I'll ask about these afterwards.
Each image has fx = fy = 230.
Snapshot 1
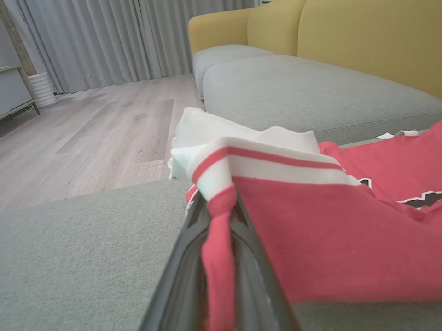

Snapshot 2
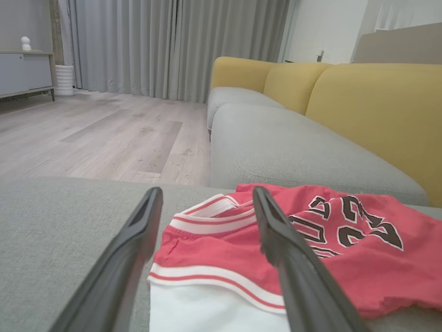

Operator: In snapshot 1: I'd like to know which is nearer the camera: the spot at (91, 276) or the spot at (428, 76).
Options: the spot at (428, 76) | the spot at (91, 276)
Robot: the spot at (91, 276)
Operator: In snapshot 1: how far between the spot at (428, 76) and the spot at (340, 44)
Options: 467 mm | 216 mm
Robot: 467 mm
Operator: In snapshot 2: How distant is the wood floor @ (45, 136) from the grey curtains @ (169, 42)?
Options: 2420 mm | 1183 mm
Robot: 2420 mm
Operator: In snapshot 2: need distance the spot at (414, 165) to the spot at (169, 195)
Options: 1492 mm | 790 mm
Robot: 790 mm
